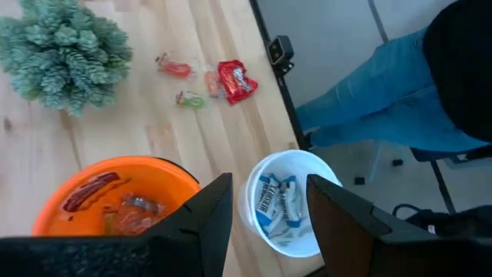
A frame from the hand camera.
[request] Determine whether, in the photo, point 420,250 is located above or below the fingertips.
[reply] below
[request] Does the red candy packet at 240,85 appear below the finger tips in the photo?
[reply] no
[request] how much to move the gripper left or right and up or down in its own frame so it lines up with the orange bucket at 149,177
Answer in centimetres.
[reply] 13.5 centimetres to the left, 9.4 centimetres down
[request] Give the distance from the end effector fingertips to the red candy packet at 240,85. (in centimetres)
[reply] around 38.1 centimetres
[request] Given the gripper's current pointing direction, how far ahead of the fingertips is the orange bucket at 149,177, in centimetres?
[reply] around 18.0 centimetres
